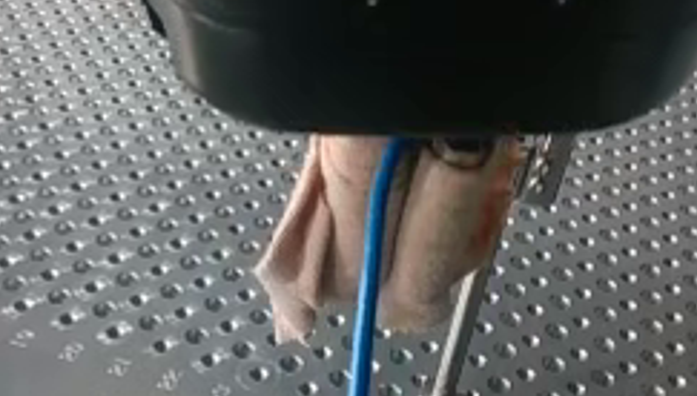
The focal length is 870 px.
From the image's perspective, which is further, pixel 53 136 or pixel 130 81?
pixel 130 81

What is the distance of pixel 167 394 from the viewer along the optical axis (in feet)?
1.06

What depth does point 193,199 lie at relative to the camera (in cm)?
42.1

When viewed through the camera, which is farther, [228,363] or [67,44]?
[67,44]

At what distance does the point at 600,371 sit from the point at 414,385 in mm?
81

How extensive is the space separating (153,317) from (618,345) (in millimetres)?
196

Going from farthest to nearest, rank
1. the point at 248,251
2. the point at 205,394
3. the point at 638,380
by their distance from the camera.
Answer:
the point at 248,251
the point at 638,380
the point at 205,394

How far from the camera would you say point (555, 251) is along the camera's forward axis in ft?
1.38

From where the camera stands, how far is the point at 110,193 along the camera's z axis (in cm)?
41.6

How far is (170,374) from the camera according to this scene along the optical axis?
33.1 centimetres

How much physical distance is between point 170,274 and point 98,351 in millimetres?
52

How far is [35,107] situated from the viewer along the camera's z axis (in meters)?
0.47

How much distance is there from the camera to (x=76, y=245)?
0.39 meters

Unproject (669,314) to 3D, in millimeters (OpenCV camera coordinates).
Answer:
(145, 53, 395)

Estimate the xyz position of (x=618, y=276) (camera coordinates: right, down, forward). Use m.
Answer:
(0.127, 0.037, 0.411)

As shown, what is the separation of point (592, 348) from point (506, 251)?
6.7cm

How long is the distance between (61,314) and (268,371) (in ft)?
0.29

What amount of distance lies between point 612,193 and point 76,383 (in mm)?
293

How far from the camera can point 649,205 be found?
0.47 metres

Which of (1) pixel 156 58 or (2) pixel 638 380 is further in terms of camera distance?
(1) pixel 156 58

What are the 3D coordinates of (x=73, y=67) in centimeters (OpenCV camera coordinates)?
(-16.0, -7.6, 50.9)

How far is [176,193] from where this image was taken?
42.3cm

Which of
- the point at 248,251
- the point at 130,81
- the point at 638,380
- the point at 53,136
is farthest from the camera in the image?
the point at 130,81
